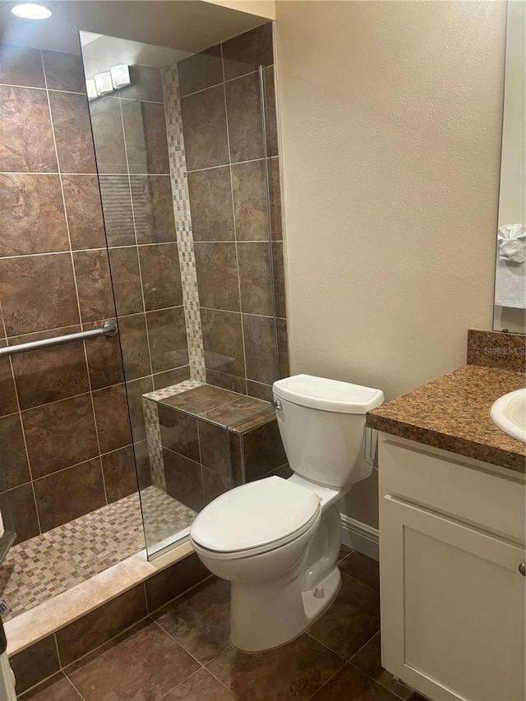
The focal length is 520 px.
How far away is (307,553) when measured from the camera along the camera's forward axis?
1.92m

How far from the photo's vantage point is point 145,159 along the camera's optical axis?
1.98 metres

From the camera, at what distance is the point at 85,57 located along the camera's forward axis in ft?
5.59

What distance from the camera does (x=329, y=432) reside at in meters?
1.81

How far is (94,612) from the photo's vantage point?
178 cm

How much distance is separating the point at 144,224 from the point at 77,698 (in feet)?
5.27

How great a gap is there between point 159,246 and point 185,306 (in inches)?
10.7

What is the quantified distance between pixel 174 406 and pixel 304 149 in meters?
1.14

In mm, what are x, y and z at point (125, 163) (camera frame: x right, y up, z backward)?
(-498, 678, -1892)

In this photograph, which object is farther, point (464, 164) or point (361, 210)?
point (361, 210)

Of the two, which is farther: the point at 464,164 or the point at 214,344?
the point at 214,344

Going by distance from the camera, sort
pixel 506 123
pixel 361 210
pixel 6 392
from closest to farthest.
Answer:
pixel 506 123
pixel 361 210
pixel 6 392

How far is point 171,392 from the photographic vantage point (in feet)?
7.18

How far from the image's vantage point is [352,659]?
5.57ft

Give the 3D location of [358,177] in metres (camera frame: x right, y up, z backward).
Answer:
(0.34, 0.61, -1.84)

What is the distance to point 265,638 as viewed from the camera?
1741 mm

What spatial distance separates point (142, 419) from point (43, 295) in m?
0.73

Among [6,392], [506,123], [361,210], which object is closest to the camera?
[506,123]

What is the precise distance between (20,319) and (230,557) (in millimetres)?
1369

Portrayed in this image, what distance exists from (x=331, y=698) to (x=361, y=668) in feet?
0.48

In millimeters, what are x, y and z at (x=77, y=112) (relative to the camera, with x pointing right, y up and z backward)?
(-798, 1027, -2254)

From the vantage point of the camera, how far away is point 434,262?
1.69 metres

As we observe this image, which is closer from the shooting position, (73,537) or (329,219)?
(329,219)
